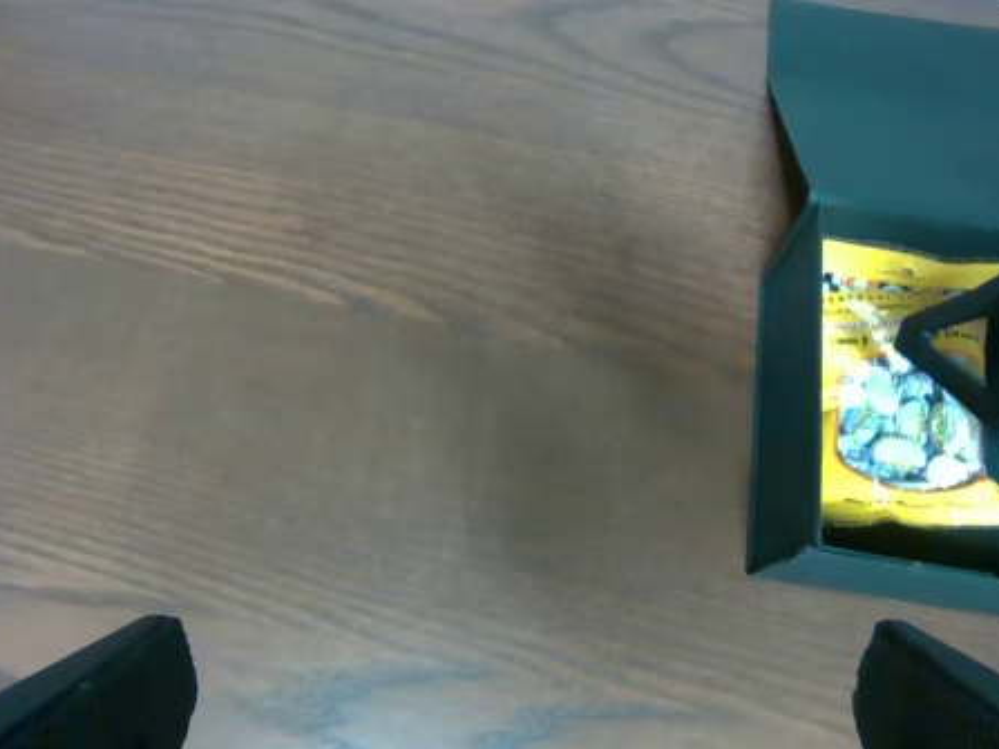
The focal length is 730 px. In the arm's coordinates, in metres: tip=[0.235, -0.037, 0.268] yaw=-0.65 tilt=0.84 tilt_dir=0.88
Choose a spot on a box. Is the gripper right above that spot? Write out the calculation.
Box: pixel (939, 166)
Spot straight below the gripper: (491, 687)
Gap right in the picture ≈ 0.252 m
Gap up in the picture ≈ 0.280 m
Picture right, in the arm's axes = (cos(yaw), sin(yaw)) = (cos(-0.65), sin(-0.65)) = (0.796, -0.605)
Picture up, in the arm's axes = (-sin(yaw), cos(yaw)) = (0.605, 0.796)
Move = gap right * picture right + gap up * picture up = 0.252 * (0.796, -0.605) + 0.280 * (0.605, 0.796) = (0.370, 0.070) m
Goal = tip + move = (0.235, -0.037) + (0.370, 0.070) = (0.605, 0.033) m
Distance to move = sqrt(0.370^2 + 0.070^2) = 0.377 m
Lined up (within 0.02 m)? 0.377 >= 0.02, so no
